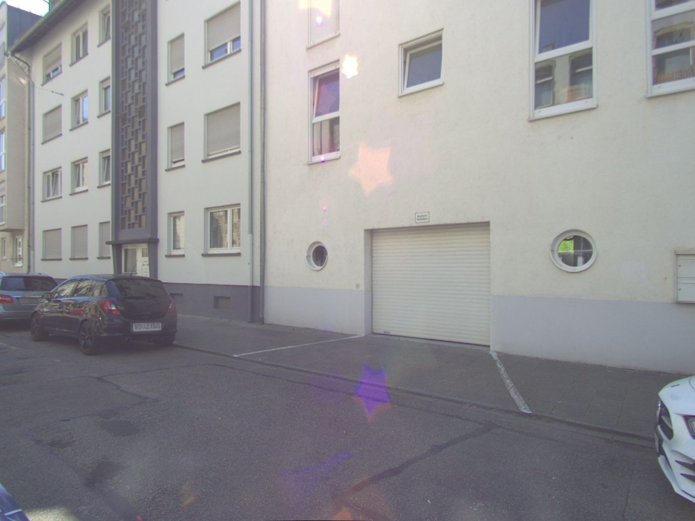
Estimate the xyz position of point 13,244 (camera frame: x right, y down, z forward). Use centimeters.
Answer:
(-1895, -89, 2350)

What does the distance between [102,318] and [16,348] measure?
2.06 m

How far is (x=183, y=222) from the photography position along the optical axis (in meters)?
13.3

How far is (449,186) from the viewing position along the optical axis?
27.5ft

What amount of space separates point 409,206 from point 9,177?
22.9m

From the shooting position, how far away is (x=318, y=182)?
10.3m

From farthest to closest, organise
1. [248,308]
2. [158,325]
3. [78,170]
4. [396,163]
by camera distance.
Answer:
[78,170] > [248,308] > [396,163] > [158,325]

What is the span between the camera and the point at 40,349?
791 centimetres

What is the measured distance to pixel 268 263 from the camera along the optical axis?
11.2 m

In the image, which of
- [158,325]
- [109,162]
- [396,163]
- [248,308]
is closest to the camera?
[158,325]

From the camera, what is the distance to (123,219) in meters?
15.8

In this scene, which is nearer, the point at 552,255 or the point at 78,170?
the point at 552,255

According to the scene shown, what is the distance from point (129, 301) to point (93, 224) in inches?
454

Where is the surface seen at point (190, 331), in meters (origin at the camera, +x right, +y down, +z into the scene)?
(-3.78, 1.66, 10.21)

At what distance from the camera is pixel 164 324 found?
8286 millimetres

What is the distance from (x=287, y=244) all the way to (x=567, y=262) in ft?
20.3

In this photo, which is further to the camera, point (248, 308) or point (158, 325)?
point (248, 308)

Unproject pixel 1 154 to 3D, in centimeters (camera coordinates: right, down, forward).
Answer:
(-1891, -564, 2256)

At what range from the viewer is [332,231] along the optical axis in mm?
9989

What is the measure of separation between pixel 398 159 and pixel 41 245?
1972 centimetres

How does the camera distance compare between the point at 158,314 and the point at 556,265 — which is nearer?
the point at 556,265

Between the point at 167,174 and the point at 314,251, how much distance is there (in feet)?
22.0

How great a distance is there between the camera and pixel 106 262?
16477 mm
